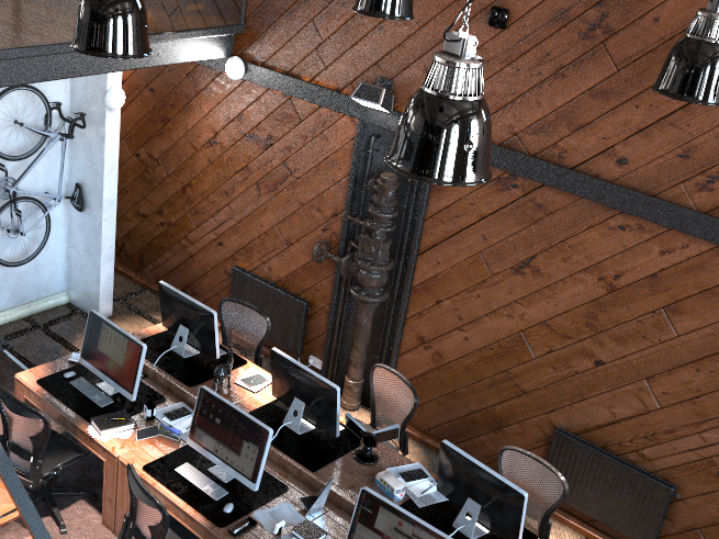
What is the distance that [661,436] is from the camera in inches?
298

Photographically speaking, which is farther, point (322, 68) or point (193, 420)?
point (322, 68)

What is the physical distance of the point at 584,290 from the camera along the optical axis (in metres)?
7.67

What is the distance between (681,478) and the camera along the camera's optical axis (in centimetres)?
757

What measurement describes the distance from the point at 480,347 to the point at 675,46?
3.38 meters

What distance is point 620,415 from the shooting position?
775cm

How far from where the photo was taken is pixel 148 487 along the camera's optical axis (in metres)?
6.76

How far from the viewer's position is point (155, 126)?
10241 mm

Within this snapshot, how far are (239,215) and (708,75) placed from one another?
526cm

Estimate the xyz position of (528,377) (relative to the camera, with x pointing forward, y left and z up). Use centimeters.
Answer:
(817, -139, -89)

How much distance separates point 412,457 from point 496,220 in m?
2.32

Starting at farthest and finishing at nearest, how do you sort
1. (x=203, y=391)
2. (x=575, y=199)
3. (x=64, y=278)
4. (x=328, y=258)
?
(x=64, y=278) > (x=328, y=258) > (x=575, y=199) > (x=203, y=391)

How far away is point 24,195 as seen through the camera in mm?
9461

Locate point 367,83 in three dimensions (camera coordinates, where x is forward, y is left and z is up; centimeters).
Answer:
(820, -6, 155)

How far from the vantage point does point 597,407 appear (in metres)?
7.85

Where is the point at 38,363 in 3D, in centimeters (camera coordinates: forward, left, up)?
(920, 310, -91)

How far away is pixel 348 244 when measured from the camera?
8965 mm

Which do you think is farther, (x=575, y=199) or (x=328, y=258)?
(x=328, y=258)

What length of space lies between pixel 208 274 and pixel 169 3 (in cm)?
309

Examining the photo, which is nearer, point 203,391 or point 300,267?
point 203,391

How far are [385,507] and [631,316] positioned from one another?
8.56 ft

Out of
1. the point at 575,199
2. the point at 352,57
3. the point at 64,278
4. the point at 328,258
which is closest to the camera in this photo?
the point at 575,199

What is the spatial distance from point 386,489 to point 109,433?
209cm
